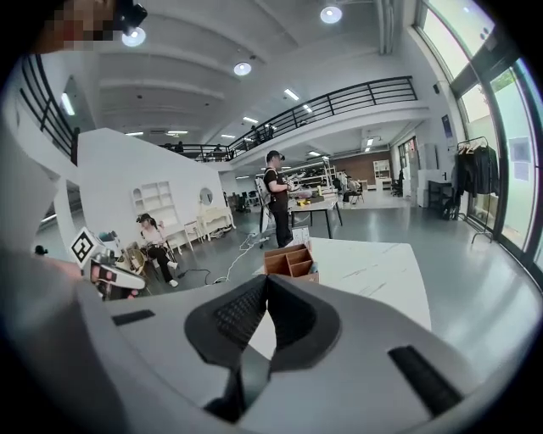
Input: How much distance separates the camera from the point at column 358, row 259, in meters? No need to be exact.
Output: Roughly 0.52 meters from the viewpoint.
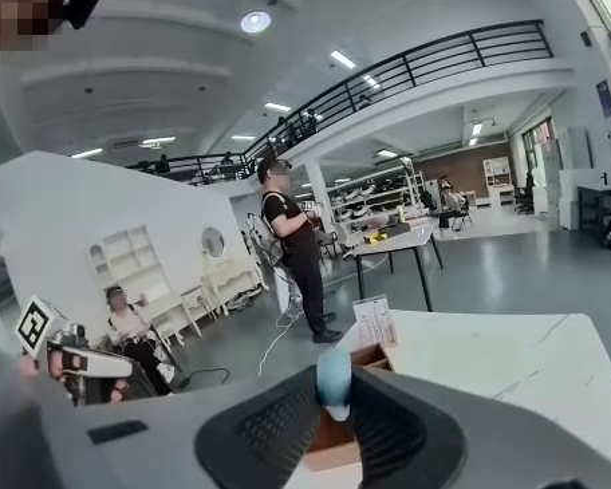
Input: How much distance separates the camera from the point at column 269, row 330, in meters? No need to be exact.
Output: Roughly 2.36 meters from the viewpoint.
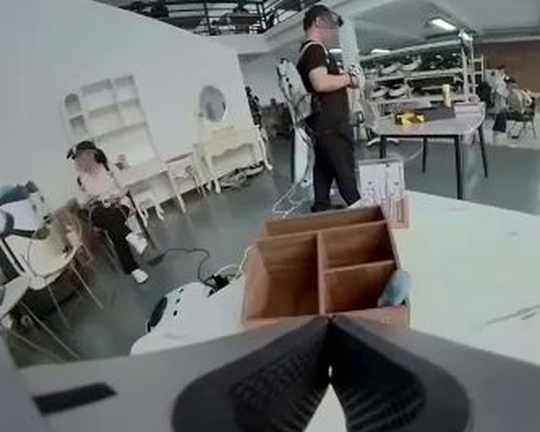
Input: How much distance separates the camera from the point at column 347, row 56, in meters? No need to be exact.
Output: Roughly 3.90 meters from the viewpoint.
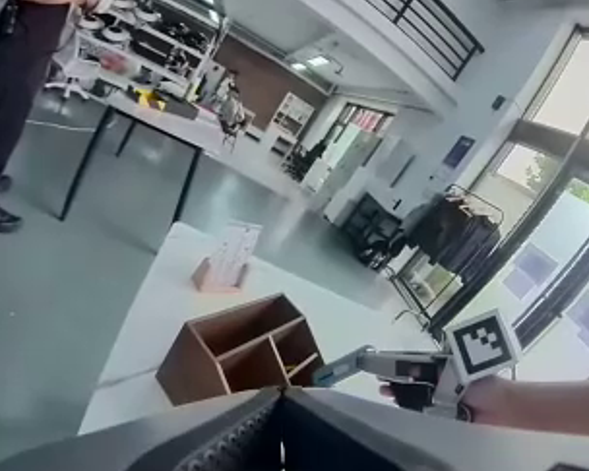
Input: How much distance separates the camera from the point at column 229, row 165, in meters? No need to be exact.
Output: Roughly 4.26 meters from the viewpoint.
